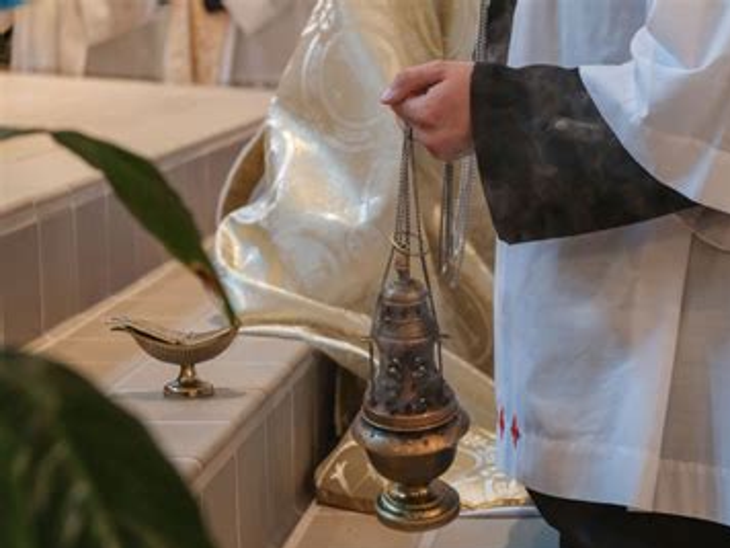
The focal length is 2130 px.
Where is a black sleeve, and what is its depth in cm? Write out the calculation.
Location: (554, 159)
Endpoints: (472, 87), (634, 222)
Size in pixels = sqrt((634 - 472)^2 + (222 - 87)^2) = 211 px
True size ≈ 18.9 cm
Depth = focal length * true size / size in pixels = 2130 * 18.9 / 211 = 190.8 cm
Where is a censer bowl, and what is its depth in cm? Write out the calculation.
Location: (413, 471)
Endpoints: (404, 432), (425, 530)
Size in pixels = sqrt((425 - 404)^2 + (530 - 432)^2) = 100 px
True size ≈ 9.8 cm
Depth = focal length * true size / size in pixels = 2130 * 9.8 / 100 = 208.7 cm
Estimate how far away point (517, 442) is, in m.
2.068
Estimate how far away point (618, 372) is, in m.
1.989
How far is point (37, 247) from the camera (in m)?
2.487
